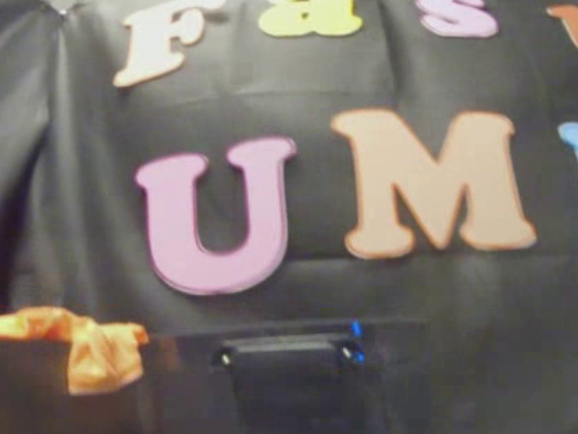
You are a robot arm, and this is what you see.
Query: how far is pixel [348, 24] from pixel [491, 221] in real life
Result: 562 mm
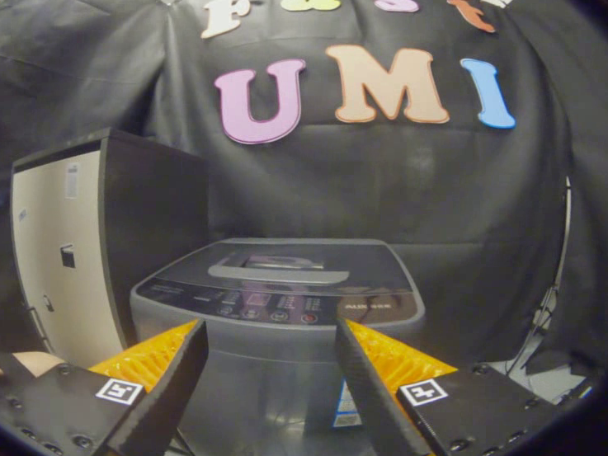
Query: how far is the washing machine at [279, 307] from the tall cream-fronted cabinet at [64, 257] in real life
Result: 353 mm
